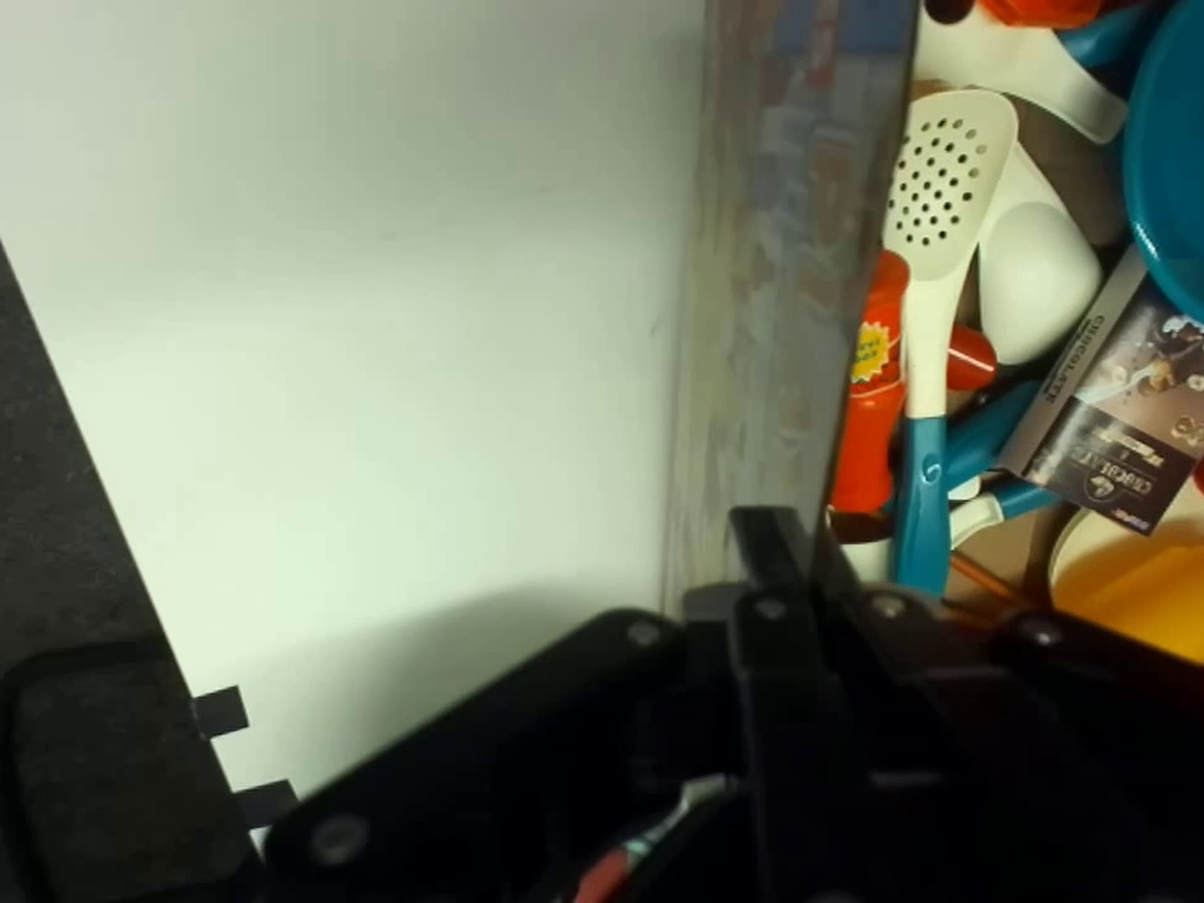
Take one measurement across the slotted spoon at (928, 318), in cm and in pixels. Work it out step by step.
Real size: about 13.4 cm
Endpoints: (894, 536), (964, 91)
Size in pixels = sqrt((964 - 894)^2 + (536 - 91)^2) = 450 px
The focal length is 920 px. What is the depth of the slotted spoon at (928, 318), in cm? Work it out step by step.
Depth = focal length * real size / size in pixels = 920 * 13.4 / 450 = 27.4 cm
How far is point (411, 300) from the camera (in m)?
0.31
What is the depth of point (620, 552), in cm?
33.8
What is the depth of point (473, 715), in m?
0.10
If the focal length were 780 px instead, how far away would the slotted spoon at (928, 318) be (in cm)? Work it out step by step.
Depth = focal length * real size / size in pixels = 780 * 13.4 / 450 = 23.2 cm
